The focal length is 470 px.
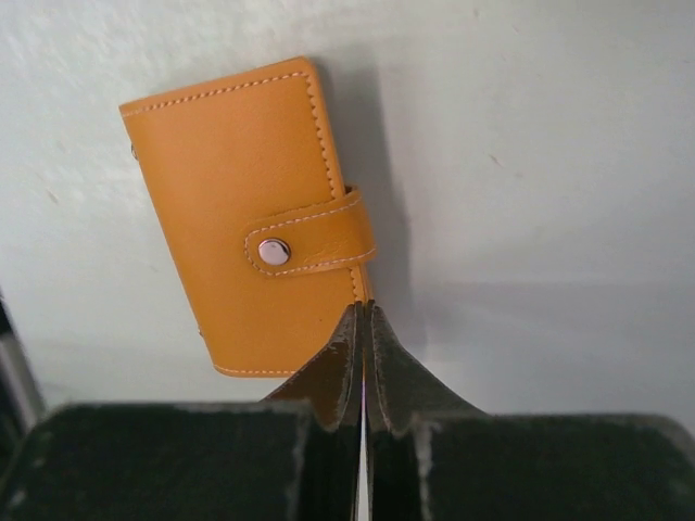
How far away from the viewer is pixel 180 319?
0.21 m

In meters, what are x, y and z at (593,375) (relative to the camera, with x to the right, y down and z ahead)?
(0.084, 0.039, 0.154)

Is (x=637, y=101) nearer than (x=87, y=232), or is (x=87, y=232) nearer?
(x=637, y=101)

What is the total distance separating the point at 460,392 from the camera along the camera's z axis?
0.573ft

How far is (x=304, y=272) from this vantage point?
15.1 cm

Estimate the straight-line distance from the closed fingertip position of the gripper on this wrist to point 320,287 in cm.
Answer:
1.7

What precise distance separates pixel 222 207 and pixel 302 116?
4.0 centimetres

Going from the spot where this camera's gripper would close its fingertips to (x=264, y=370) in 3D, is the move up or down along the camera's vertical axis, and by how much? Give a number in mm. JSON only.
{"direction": "down", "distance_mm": 24}

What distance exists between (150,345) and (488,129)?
0.18 meters

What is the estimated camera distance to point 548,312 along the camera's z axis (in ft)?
0.49

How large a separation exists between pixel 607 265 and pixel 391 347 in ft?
0.26

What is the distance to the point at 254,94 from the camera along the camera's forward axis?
0.14 m

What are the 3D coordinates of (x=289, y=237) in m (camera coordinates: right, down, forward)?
(-0.018, -0.007, 0.148)

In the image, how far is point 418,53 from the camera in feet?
0.44

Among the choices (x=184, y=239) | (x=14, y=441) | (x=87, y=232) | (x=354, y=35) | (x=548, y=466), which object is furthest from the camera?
(x=14, y=441)

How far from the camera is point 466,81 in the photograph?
13.2cm

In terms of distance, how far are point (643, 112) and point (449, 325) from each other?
0.09 metres

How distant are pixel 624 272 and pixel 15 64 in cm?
23.0

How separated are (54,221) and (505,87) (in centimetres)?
19.4

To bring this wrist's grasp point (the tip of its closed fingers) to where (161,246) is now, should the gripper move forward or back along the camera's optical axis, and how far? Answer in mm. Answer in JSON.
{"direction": "forward", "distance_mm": 46}

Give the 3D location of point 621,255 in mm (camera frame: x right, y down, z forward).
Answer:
(82, -1, 136)

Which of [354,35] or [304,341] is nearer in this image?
[354,35]

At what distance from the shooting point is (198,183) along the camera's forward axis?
0.497 feet

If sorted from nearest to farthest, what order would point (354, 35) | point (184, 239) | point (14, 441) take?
1. point (354, 35)
2. point (184, 239)
3. point (14, 441)

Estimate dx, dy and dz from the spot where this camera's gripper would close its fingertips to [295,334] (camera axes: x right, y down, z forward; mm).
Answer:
(-23, 9, 14)

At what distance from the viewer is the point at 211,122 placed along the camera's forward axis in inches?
5.63

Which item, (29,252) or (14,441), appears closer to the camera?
(29,252)
